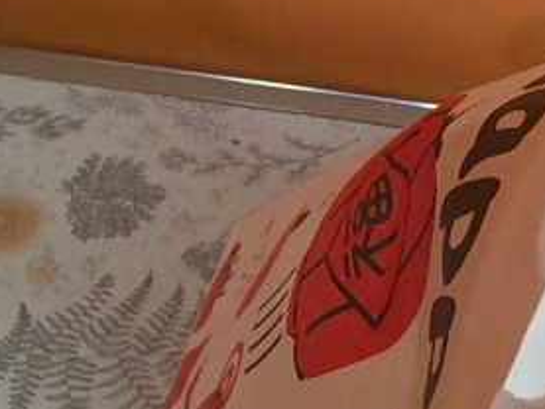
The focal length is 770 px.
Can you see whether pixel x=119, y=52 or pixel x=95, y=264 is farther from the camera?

pixel x=119, y=52

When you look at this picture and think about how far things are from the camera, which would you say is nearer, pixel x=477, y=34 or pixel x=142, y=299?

pixel x=142, y=299

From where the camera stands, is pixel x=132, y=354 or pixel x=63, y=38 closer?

pixel x=132, y=354

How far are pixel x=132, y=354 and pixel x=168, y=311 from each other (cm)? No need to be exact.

3

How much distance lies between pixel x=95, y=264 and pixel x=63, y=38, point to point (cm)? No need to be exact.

19

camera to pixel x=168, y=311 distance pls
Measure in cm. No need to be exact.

43

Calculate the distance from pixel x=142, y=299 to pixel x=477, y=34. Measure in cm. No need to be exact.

27

